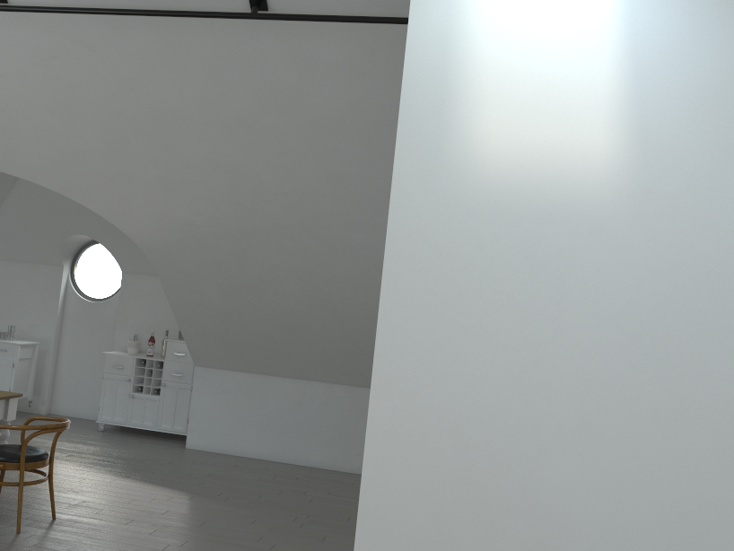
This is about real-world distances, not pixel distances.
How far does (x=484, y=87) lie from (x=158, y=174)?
3.83 meters

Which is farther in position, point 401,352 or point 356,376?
point 356,376

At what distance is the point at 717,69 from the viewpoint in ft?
10.6

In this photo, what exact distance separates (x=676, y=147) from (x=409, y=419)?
1.55 m

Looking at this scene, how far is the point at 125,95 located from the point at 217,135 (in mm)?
744

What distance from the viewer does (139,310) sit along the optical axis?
32.0ft

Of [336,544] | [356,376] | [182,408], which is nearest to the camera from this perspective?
[336,544]

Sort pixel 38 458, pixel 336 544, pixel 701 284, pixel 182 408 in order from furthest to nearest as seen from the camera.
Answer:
pixel 182 408, pixel 336 544, pixel 38 458, pixel 701 284

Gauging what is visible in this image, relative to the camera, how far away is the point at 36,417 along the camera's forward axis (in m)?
5.80

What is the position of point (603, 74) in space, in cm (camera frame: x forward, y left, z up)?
(330, -97, 83)

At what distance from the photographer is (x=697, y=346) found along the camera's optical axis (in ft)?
10.4

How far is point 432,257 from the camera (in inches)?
133

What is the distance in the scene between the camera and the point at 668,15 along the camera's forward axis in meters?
3.27

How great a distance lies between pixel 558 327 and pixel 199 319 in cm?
542

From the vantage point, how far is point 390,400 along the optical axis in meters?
3.36

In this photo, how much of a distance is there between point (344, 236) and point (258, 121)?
4.30ft

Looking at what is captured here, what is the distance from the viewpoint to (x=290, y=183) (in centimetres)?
630

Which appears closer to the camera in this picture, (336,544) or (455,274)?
(455,274)

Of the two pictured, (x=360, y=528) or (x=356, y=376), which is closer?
(x=360, y=528)

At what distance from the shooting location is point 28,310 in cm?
998

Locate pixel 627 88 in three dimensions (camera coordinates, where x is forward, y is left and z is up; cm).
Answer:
(328, -107, 77)

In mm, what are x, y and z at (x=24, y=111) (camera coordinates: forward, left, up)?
(6203, 2722, 1302)

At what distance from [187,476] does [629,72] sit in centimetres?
569
